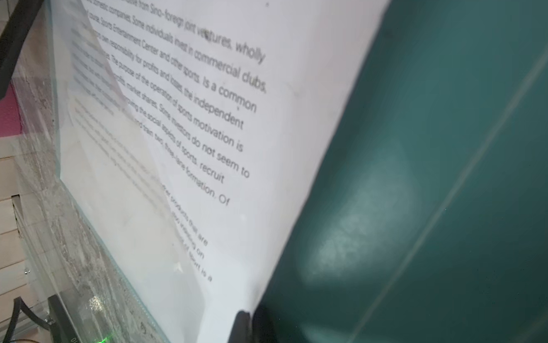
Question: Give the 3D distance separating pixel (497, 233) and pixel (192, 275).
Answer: about 10.3 cm

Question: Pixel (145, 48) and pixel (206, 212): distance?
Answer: about 6.4 cm

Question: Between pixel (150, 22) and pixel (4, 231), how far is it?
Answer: about 61.5 cm

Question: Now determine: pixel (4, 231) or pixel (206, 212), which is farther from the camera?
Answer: pixel (4, 231)

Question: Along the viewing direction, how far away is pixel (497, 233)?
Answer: about 5.2 cm

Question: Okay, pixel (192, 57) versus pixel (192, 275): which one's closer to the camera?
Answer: pixel (192, 57)

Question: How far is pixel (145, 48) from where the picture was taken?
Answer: about 10.3 cm

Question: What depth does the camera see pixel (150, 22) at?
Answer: about 9.7 cm

